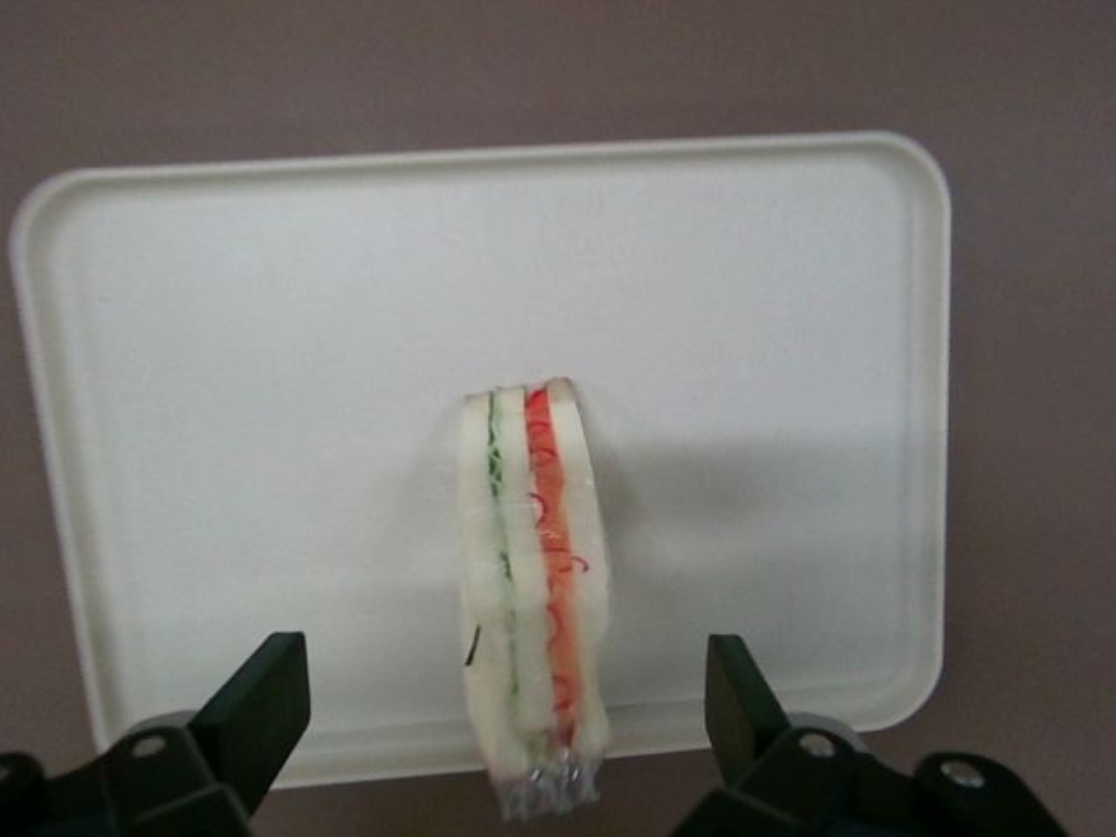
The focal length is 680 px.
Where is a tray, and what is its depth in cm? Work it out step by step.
Pixel: (262, 347)
Edge pixels: (50, 486), (945, 441)
Size in the image = √((945 - 50)² + (486 - 441)²) = 896 px
True size ≈ 39.0 cm
Distance from the camera = focal length × true size / size in the image = 680 × 39.0 / 896 = 29.6 cm
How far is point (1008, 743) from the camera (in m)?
0.329
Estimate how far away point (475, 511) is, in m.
0.254
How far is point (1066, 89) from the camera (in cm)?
28.9
